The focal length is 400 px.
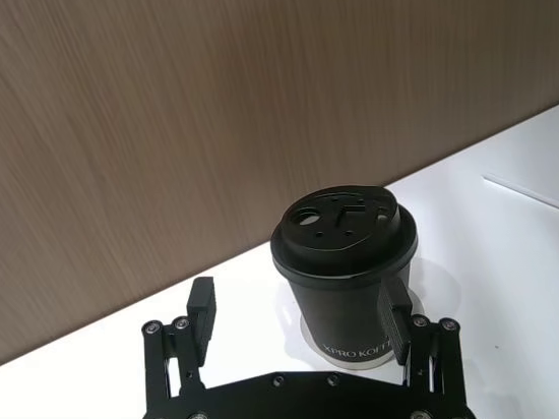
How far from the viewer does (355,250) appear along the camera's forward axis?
20.3 centimetres

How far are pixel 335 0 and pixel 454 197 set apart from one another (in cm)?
21.7

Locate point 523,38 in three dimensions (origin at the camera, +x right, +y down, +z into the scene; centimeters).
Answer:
(30.2, -21.2, 48.6)

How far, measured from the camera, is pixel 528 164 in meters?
0.43

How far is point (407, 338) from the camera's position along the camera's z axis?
0.492 feet

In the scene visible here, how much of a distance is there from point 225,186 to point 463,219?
0.22 metres

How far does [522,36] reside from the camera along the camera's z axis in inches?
19.03

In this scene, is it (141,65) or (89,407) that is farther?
(141,65)

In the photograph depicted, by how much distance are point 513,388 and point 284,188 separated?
0.857 feet

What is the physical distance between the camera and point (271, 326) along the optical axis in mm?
322

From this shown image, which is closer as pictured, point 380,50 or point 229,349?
point 229,349

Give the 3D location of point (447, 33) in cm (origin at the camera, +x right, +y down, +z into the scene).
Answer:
(18.4, -19.3, 43.1)

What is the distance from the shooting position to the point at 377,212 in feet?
0.73

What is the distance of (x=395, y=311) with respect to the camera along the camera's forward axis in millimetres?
159

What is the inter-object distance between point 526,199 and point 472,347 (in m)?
0.18

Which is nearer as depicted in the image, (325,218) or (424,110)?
(325,218)

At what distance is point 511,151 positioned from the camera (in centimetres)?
46.6

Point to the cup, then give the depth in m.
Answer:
(350, 287), 0.207 m
